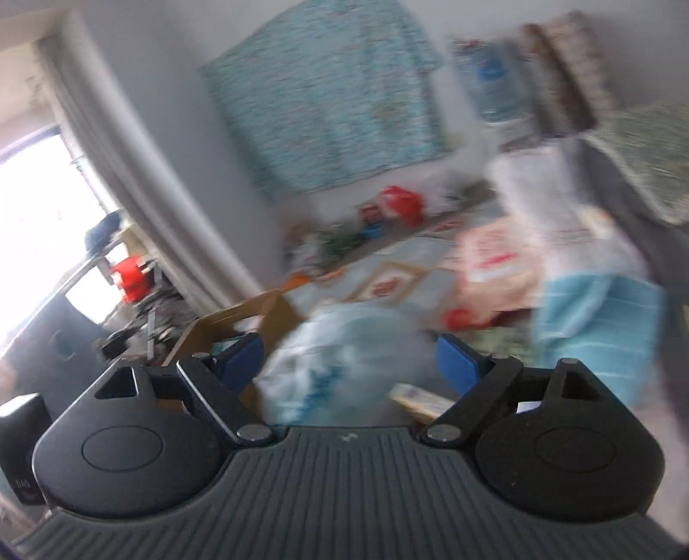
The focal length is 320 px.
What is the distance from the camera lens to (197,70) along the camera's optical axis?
173.7cm

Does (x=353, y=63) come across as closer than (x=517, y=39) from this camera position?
No

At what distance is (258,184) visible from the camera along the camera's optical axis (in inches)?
83.87

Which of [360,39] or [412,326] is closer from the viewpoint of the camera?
[412,326]

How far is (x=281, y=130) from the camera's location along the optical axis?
1882 mm

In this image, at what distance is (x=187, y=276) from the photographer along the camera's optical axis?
1.800m

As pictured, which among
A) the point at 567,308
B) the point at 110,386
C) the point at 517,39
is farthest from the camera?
the point at 517,39

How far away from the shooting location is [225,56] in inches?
65.19

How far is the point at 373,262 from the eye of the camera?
74.6 cm

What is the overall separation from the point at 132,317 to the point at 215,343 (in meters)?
1.938

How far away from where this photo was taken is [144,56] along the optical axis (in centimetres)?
137.1

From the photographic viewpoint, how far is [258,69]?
1677 millimetres

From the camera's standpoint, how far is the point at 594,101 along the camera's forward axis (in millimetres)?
1151

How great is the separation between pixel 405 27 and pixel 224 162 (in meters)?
1.360

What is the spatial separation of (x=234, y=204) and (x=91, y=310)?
5.388 ft

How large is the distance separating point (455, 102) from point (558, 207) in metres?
1.421

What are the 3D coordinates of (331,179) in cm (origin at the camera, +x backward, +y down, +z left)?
(-200.9, -52.4, 11.3)

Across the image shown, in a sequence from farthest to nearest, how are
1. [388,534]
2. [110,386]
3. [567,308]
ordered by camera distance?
[567,308]
[110,386]
[388,534]

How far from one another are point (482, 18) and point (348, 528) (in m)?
1.895

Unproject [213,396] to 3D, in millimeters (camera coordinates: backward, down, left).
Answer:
(-68, 32, 33)

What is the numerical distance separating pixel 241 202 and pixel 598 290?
1.982 m

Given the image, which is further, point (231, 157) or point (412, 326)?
point (231, 157)

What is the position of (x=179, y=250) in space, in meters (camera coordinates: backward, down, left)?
(-1.739, -0.071, 1.010)
